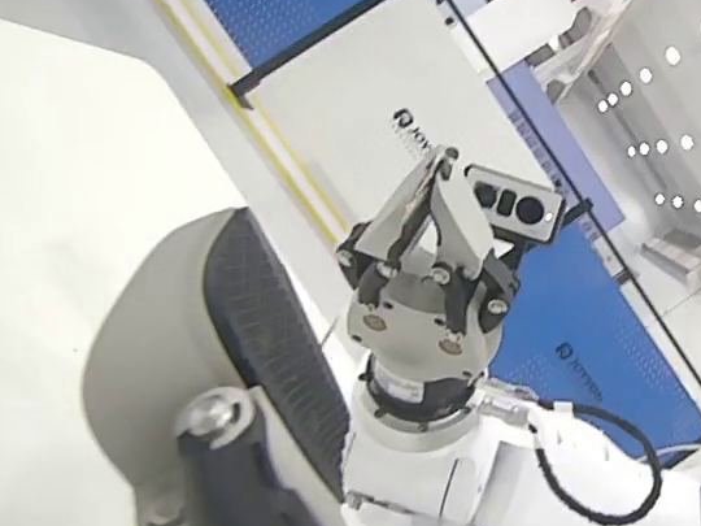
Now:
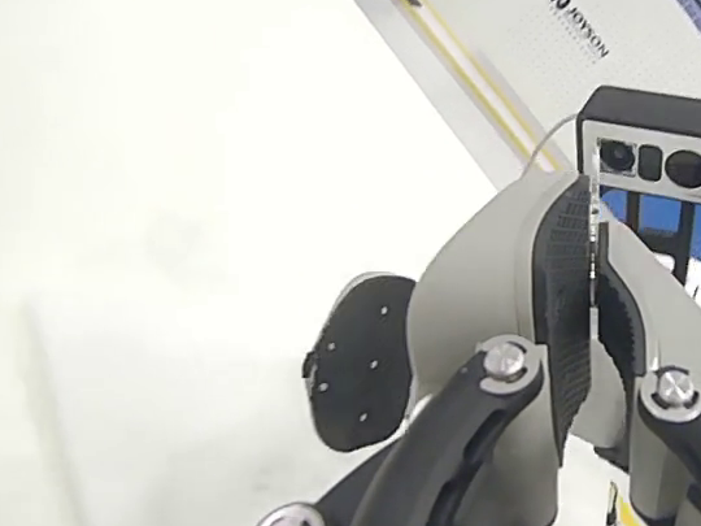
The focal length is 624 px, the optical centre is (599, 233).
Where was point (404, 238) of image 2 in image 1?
hidden
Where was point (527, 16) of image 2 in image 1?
[367, 131]
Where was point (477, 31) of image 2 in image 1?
[313, 140]
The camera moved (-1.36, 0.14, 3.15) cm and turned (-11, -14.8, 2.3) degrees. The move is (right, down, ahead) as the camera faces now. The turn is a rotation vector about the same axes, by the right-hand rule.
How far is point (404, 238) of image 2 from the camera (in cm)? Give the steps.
Same point in image 1: hidden, so can't triangulate
Depth by eye ≈ 50.5 cm
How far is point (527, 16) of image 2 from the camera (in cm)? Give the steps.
Same point in image 1: (367, 131)
Lens distortion: small
Without the rotation = (367, 131) rotated by (11, 14.8, -2.3) degrees = (525, 19)
Disparity in y = 19 - 16 = 3 px, too small to triangulate
Depth by eye ≈ 300.4 cm
